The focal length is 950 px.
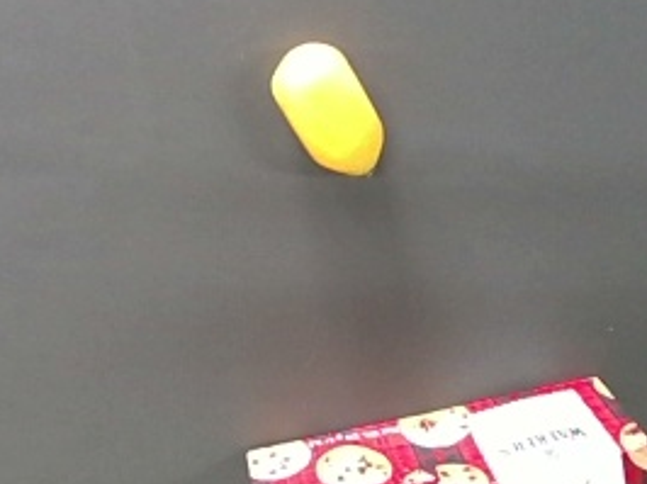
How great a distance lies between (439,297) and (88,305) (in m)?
0.23

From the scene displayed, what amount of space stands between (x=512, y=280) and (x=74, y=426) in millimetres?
302

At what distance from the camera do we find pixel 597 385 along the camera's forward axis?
25.87 inches

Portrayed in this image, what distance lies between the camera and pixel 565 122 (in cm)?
61.0

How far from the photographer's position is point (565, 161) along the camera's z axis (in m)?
0.62

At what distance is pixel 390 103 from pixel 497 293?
144mm

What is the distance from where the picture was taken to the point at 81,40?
1.799 ft

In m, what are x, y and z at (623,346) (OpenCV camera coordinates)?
(0.193, 0.067, 0.657)

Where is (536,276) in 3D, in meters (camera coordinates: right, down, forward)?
(0.134, 0.021, 0.635)

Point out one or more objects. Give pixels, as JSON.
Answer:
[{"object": "box", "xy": [453, 477]}]

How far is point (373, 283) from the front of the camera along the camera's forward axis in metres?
0.62

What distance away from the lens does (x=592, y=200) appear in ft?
2.05

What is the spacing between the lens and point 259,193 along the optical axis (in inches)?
23.37

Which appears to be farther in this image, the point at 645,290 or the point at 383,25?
the point at 645,290

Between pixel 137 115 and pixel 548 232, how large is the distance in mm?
271

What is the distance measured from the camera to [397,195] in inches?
23.90

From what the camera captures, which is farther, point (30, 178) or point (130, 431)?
point (130, 431)
